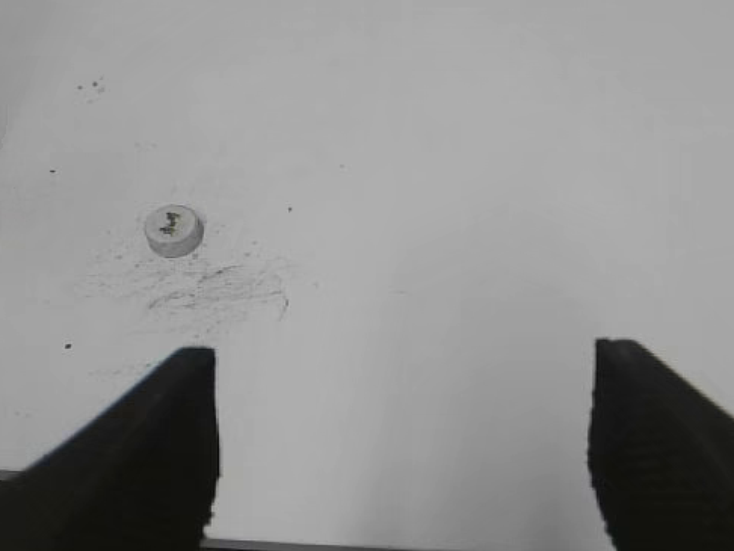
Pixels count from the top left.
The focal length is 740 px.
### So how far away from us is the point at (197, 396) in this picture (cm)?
That's 11.0 cm.

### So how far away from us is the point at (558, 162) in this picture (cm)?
That's 45.2 cm.

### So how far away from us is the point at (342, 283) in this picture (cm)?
That's 40.7 cm.

